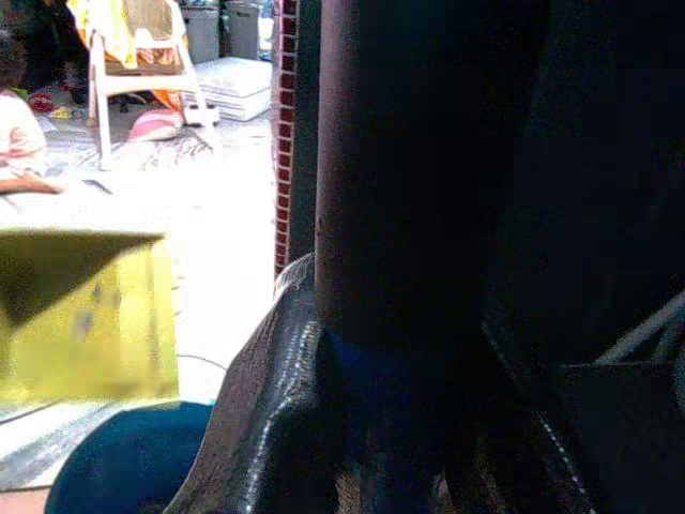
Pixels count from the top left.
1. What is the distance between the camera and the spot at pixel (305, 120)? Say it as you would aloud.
Fifty centimetres.
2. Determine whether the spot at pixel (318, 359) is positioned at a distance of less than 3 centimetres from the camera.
No.
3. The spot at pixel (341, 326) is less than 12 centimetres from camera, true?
Yes.
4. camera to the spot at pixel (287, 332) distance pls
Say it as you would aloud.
Six centimetres.
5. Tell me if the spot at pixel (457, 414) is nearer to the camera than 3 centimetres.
No.
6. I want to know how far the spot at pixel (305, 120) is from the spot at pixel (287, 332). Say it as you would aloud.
Forty-seven centimetres.
